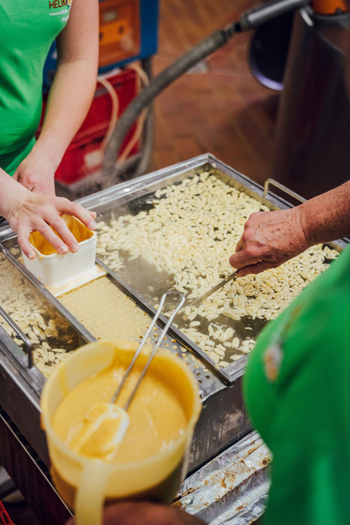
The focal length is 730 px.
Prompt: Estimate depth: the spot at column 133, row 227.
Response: roughly 133.0 cm

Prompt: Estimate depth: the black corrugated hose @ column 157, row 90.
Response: roughly 197.4 cm

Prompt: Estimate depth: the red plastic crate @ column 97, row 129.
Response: roughly 222.7 cm

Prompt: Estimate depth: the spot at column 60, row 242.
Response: roughly 109.2 cm

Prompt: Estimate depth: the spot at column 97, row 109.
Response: roughly 219.7 cm

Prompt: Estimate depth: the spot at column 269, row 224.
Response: roughly 115.0 cm

